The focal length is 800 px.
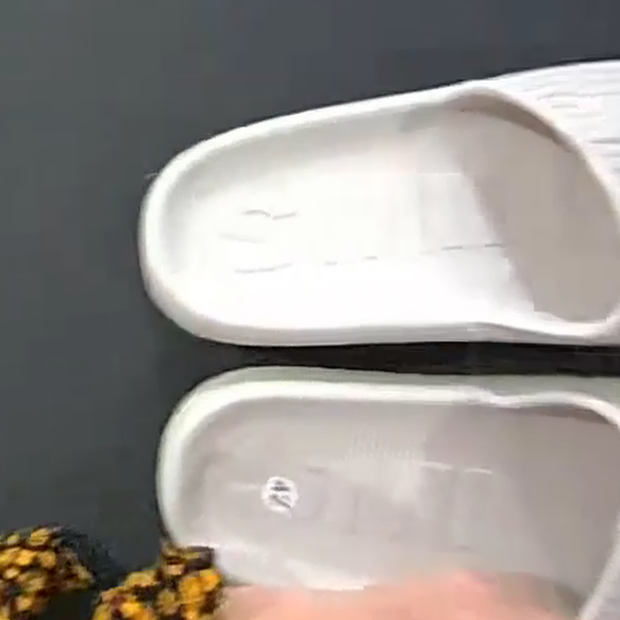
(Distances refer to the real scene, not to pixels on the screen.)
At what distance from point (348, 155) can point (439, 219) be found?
0.044 metres

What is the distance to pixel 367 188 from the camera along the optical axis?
1.038 feet

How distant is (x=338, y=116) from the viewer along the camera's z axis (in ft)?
1.027

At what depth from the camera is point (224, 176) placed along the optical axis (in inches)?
12.17

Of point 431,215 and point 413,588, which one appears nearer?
point 413,588

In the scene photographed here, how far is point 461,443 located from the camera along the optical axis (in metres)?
0.323

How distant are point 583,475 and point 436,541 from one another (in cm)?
6.2

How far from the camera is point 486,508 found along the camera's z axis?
1.068 feet

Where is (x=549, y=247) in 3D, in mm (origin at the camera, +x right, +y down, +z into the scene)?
(97, -26, 330)

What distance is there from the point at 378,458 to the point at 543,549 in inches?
2.85

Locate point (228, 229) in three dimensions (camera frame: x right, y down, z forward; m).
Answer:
(-0.032, -0.032, 0.310)

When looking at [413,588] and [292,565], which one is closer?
[413,588]

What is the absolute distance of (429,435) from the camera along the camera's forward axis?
323 millimetres

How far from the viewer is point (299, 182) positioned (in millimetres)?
315

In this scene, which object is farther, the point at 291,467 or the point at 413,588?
the point at 291,467

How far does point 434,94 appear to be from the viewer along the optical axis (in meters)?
0.308

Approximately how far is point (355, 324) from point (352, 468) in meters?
0.056

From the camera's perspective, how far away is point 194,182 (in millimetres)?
306

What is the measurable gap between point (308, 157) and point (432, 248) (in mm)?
60

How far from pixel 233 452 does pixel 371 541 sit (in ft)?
0.211

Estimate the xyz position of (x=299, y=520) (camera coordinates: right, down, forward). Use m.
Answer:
(-0.005, 0.081, 0.321)
